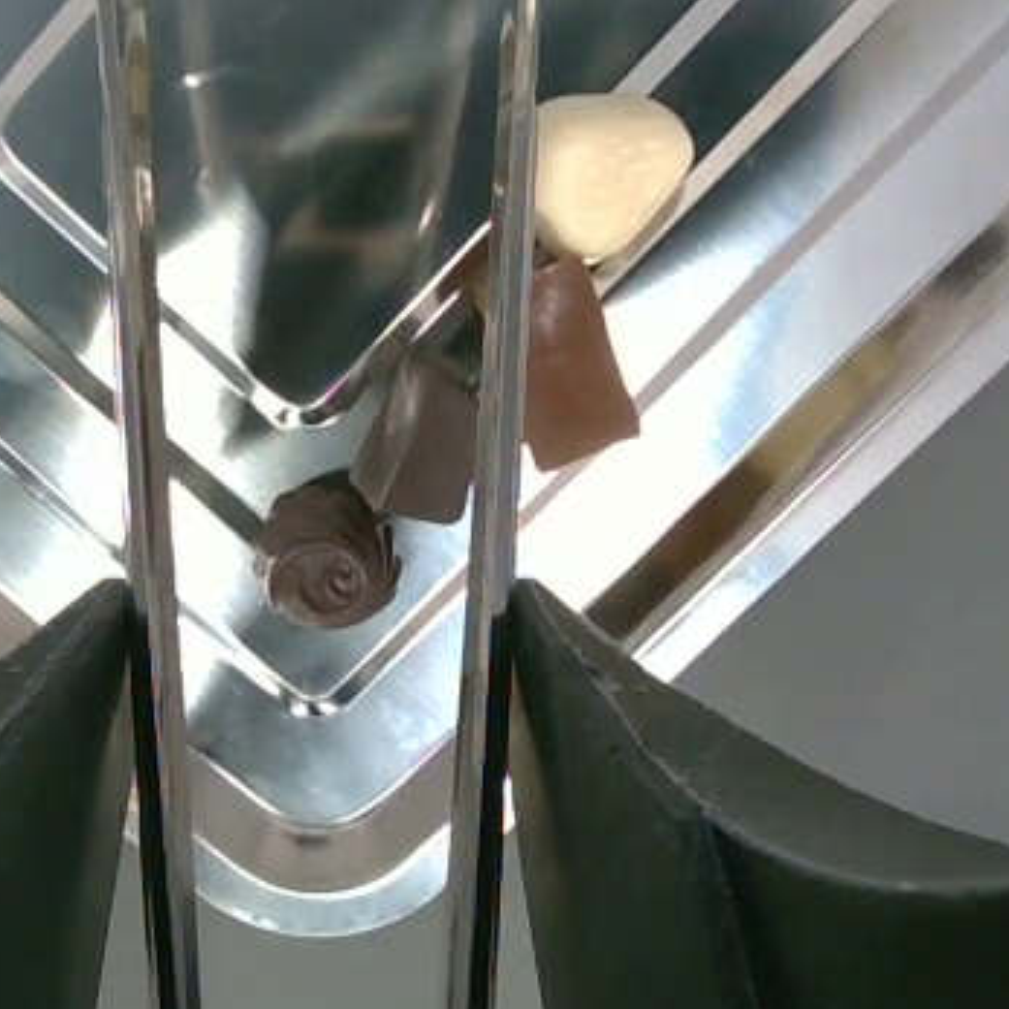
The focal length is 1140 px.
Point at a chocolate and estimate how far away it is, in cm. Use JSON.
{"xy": [327, 548], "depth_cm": 21.7}
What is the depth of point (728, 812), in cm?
7.7
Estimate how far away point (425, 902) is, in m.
0.250
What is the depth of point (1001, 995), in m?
0.044
